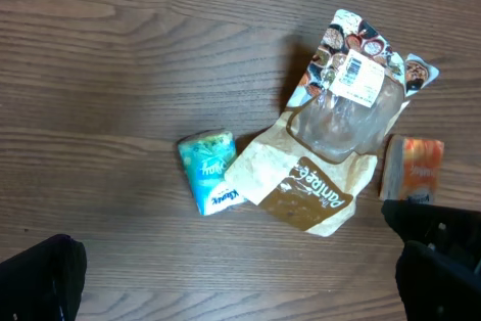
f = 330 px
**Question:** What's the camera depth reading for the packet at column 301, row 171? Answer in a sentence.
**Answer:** Seen from the camera, the packet at column 301, row 171 lies at a depth of 30.5 centimeters.

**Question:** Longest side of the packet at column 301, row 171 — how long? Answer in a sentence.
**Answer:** The estimated length of the packet at column 301, row 171 is 18.8 centimeters.

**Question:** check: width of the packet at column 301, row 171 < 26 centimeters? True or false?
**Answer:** True

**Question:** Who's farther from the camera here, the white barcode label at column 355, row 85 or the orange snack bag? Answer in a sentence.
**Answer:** For the white barcode label at column 355, row 85 versus the orange snack bag, the deeper object is the orange snack bag.

